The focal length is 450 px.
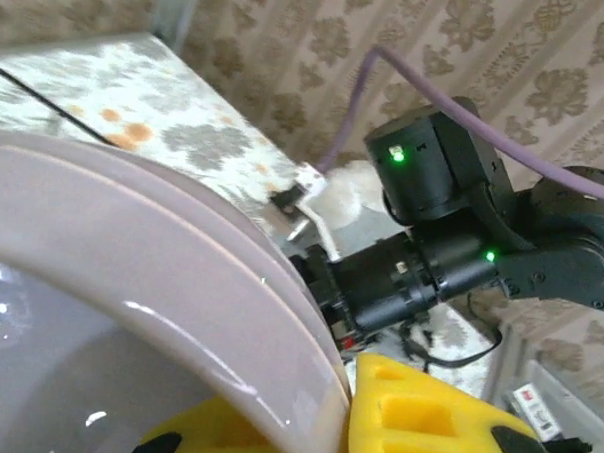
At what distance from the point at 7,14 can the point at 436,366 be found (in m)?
0.682

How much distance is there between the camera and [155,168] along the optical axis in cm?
7.5

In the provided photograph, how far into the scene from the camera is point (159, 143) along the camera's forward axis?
573 mm

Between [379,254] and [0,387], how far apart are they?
0.736 feet

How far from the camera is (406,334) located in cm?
49.0

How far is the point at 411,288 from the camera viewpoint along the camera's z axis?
0.938ft

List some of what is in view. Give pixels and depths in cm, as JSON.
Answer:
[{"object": "lilac bowl", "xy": [128, 318], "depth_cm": 5.3}]

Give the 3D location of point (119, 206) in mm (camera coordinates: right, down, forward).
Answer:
(-24, -3, 60)

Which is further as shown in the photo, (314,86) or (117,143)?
(314,86)

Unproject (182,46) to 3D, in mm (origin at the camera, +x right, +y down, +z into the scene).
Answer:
(-208, -314, 778)

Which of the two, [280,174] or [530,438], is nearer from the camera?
[530,438]

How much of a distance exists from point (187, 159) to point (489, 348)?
0.491 metres

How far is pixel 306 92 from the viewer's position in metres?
0.685

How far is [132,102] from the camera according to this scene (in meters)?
0.596

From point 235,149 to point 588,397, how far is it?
642 millimetres

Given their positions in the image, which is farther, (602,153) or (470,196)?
(602,153)

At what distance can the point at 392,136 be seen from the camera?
0.857ft

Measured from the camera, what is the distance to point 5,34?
56.7 centimetres
